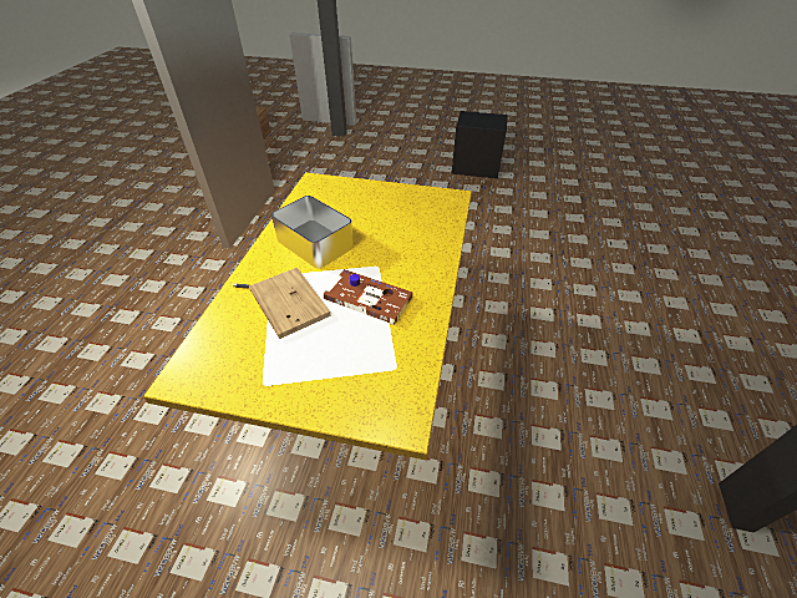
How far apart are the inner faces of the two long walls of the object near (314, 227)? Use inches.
5.2 inches.

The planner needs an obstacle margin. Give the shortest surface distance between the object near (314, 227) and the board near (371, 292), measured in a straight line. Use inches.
2.5 inches.

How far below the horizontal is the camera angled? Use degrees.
45 degrees.

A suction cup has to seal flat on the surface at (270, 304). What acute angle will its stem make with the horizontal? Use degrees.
89 degrees.

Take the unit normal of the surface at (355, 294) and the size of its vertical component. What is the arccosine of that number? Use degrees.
0 degrees.

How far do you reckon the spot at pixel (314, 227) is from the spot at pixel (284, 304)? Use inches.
13.2 inches.

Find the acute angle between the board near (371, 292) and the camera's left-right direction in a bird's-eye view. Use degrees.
26 degrees.

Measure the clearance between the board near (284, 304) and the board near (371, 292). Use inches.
0.4 inches.

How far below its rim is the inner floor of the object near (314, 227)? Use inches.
3.3 inches.

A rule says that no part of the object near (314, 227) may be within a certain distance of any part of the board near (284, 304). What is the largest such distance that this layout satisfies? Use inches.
1.6 inches.

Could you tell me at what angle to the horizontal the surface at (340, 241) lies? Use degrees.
90 degrees.

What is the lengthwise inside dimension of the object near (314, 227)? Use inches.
7.5 inches.

